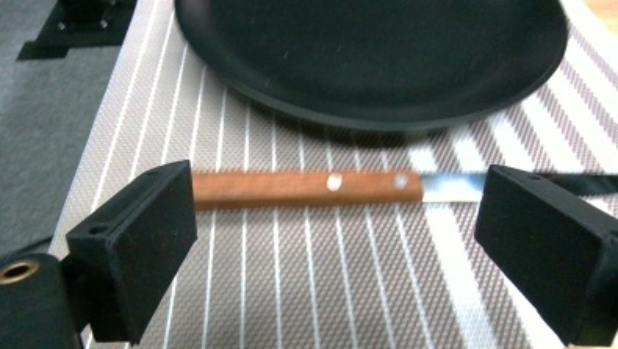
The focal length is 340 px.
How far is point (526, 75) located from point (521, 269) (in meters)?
0.116

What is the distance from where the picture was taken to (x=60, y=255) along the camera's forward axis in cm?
11.8

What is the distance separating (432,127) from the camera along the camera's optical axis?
140mm

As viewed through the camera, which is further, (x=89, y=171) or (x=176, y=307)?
(x=89, y=171)

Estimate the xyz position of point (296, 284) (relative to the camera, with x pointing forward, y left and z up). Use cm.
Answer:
(12.7, 0.5, -4.1)

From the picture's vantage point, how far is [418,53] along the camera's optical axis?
0.625 feet

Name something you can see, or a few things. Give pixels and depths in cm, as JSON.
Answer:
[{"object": "round black plate", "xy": [380, 44], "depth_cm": 19.5}, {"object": "wooden-handled table knife", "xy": [318, 188], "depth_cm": 13.6}, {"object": "grey-and-white striped placemat", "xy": [324, 287], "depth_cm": 12.6}]

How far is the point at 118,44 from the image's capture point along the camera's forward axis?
1.150 meters

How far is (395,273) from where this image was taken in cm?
13.0

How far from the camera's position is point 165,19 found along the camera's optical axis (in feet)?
0.708

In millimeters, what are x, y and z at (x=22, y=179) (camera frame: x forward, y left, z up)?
(864, 742, -12)

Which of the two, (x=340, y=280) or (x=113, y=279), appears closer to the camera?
(x=113, y=279)

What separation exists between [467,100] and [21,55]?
57.97 inches

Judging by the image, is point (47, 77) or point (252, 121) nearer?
point (252, 121)

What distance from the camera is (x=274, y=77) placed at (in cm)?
17.3

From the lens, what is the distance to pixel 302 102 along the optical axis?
0.496 feet

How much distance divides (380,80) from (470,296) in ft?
0.358

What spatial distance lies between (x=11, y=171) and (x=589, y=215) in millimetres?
1166
